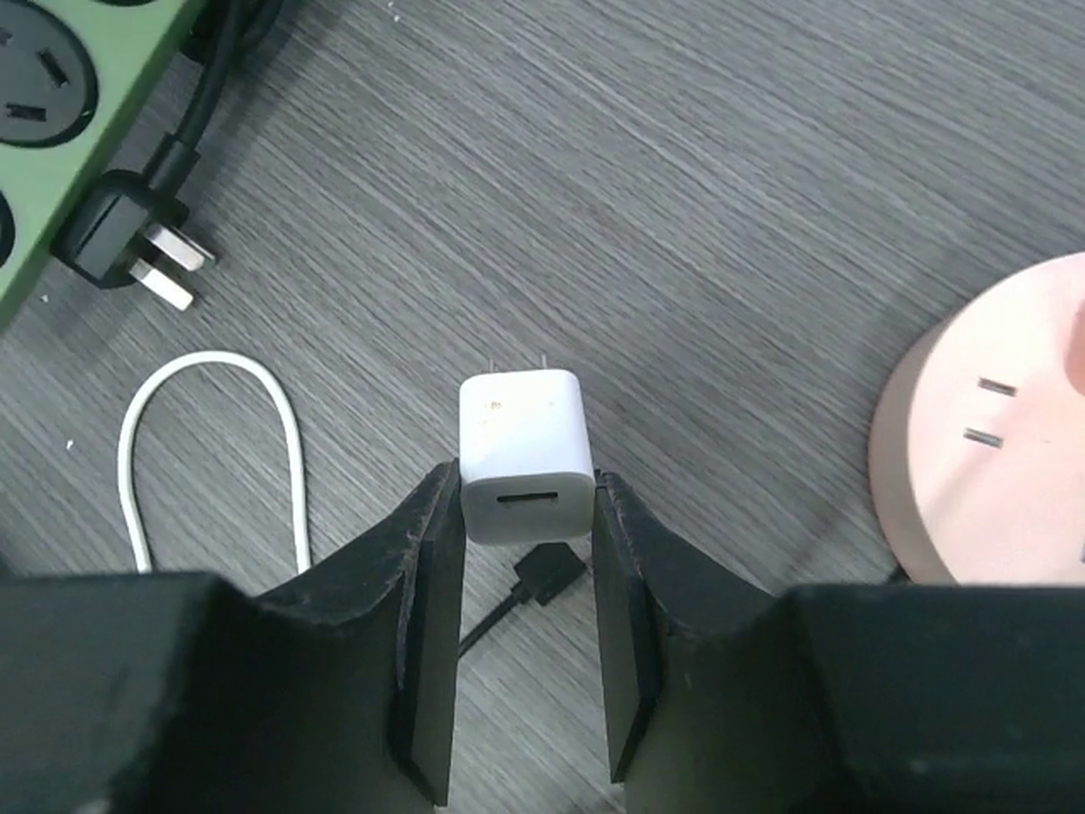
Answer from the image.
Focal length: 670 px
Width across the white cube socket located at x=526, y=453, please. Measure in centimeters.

2.7 centimeters

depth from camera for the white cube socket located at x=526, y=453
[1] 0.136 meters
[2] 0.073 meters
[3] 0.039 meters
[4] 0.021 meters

1

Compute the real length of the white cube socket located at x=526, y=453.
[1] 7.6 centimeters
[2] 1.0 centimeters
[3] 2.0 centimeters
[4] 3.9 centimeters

4

